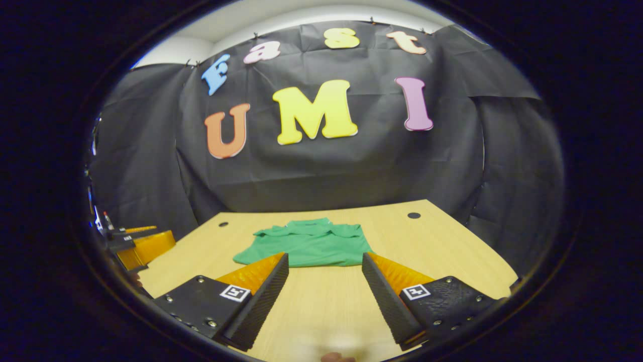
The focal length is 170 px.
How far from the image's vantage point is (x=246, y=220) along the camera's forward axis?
2.286 ft

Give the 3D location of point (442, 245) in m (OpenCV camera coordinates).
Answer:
(0.355, 0.203, 0.348)

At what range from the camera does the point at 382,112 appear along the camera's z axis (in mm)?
614

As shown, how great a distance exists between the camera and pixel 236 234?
0.575m

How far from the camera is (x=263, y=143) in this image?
0.690 meters

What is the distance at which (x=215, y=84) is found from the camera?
61.6cm

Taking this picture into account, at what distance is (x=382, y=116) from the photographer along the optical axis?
619 millimetres

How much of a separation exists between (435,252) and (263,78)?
3.529ft

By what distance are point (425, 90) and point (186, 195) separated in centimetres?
148.6

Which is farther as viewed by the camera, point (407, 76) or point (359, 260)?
point (407, 76)

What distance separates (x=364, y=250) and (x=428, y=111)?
0.743m

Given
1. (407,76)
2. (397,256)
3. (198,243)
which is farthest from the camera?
(407,76)

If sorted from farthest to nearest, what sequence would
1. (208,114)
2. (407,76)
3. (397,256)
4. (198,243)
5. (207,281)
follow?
(208,114) > (407,76) > (198,243) > (397,256) > (207,281)

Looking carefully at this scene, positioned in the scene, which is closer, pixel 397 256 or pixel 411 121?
pixel 397 256

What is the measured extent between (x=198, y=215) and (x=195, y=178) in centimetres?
27.8

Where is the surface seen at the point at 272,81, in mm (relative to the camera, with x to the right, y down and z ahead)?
(-250, -586, 618)

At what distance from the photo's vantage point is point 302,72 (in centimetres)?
60.5

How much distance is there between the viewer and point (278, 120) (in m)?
0.664

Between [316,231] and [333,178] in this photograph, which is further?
[333,178]

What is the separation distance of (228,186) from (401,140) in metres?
0.890

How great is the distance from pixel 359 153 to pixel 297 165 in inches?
11.01

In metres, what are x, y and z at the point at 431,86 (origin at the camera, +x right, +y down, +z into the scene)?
(0.564, -0.578, 0.536)

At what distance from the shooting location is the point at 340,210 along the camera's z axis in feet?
2.359
